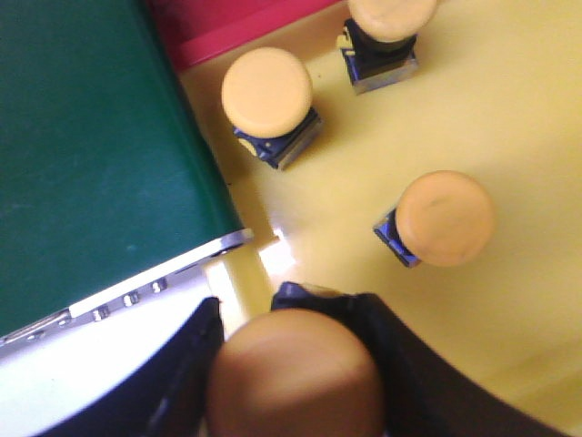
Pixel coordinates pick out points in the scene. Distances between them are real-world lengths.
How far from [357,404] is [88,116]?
0.171 metres

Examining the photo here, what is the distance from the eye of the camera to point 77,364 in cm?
26.1

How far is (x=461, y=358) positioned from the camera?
9.50 inches

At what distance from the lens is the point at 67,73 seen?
0.204 meters

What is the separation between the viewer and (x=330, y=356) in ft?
0.298

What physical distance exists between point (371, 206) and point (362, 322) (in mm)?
157

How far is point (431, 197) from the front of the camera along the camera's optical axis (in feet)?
0.592

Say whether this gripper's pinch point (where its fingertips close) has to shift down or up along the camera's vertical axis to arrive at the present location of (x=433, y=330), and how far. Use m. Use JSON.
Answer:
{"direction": "down", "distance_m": 0.034}

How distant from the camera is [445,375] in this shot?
0.077 meters

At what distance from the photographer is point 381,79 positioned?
0.249 meters

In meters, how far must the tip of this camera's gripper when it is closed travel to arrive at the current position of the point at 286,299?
0.011

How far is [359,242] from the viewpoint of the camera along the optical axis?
253 mm

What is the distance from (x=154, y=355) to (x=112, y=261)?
0.118 metres

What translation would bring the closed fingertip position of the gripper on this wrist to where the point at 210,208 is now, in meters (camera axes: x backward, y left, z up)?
(-0.075, 0.036, 0.032)

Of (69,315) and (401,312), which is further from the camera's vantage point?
(401,312)

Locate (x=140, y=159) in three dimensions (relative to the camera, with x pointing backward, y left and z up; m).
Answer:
(-0.196, 0.064, 0.021)

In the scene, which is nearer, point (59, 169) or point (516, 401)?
point (59, 169)

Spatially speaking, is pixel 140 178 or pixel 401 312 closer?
pixel 140 178

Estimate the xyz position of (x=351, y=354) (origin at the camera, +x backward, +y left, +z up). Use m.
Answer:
(-0.092, -0.013, -0.030)

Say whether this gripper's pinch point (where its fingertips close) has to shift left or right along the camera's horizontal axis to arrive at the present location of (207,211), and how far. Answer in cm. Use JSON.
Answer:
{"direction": "left", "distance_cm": 3.7}

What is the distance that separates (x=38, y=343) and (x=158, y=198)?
0.142 metres

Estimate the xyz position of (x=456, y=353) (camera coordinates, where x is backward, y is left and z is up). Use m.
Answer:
(-0.242, -0.091, -0.078)

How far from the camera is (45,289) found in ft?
0.632

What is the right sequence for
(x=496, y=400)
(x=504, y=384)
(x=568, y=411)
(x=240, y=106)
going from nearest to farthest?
(x=496, y=400), (x=240, y=106), (x=568, y=411), (x=504, y=384)

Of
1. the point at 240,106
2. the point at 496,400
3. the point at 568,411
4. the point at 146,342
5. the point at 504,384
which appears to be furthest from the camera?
the point at 146,342

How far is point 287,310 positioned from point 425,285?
0.167m

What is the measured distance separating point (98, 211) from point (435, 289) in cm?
17.6
